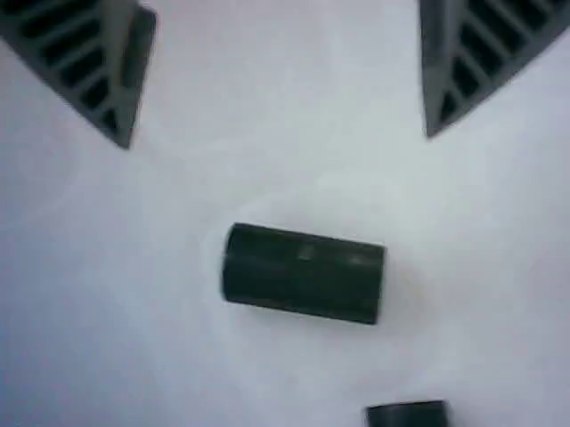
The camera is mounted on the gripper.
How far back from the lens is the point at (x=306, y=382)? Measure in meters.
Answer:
It's roughly 0.233 m from the lens.
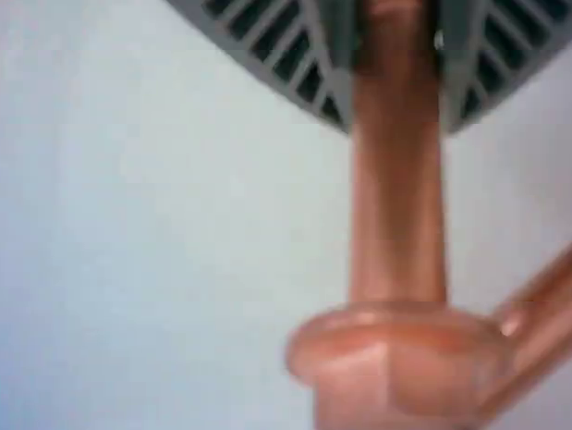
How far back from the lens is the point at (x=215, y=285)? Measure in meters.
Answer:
It's roughly 0.132 m from the lens.
